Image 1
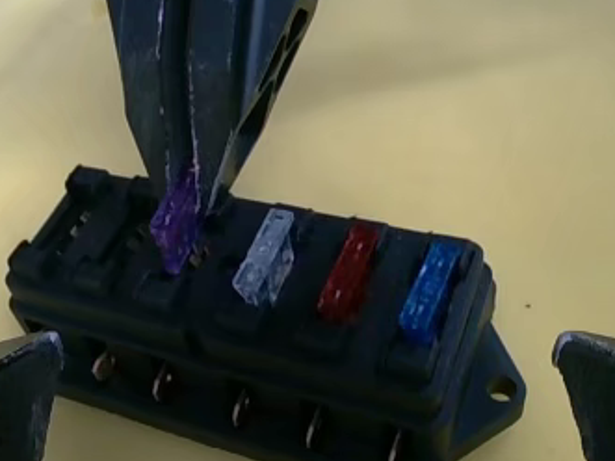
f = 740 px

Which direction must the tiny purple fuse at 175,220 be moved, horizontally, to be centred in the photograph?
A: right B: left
A
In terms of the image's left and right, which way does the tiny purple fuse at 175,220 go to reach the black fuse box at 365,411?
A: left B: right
B
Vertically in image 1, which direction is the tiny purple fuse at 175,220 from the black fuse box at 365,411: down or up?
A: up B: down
A
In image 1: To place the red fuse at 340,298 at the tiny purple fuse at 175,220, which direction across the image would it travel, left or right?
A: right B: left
B
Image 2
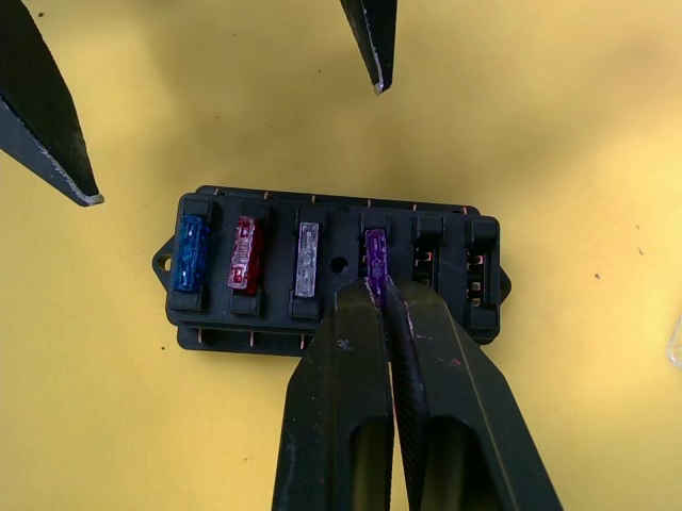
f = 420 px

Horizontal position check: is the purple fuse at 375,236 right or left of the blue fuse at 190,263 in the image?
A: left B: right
B
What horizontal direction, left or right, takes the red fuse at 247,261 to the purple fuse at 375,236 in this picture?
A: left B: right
B
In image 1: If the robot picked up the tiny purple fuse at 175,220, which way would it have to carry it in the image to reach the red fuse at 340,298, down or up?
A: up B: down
B
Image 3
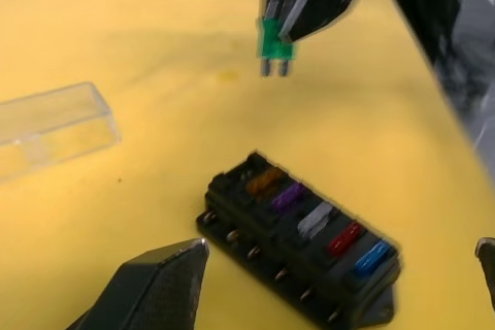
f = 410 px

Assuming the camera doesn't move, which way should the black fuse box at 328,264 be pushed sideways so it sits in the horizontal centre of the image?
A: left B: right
A
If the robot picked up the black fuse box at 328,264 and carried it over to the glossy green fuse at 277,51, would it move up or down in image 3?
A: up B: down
A
